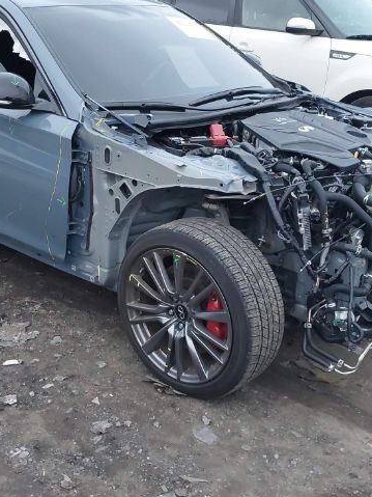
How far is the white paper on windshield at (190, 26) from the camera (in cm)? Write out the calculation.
Edge pixels: (166, 18), (215, 36)
Actual size ≈ 36.3 cm
Apparent size = sqrt((215 - 166)^2 + (36 - 18)^2) = 52 px
Focal length ≈ 710 px
Depth = focal length * actual size / apparent size = 710 * 36.3 / 52 = 495.6 cm
